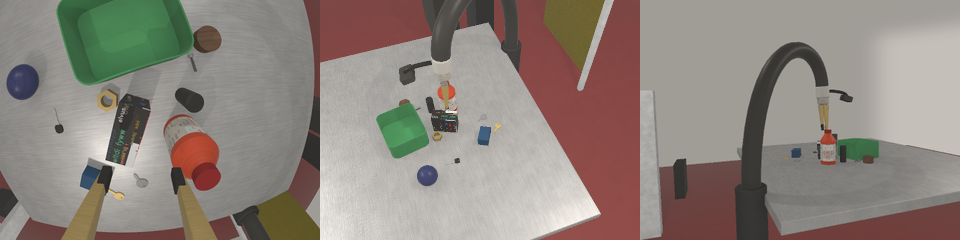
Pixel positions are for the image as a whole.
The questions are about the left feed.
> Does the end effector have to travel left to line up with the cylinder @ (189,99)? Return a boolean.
false
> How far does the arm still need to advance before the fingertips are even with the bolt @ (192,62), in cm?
12.5 cm.
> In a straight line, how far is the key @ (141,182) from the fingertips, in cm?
The gap is 17.5 cm.
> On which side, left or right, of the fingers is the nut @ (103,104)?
Pretty sure it's left.
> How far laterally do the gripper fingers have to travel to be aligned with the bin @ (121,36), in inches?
Maybe 1.3 in left.
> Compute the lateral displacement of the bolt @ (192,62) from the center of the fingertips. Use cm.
My estimate is 8.2 cm right.
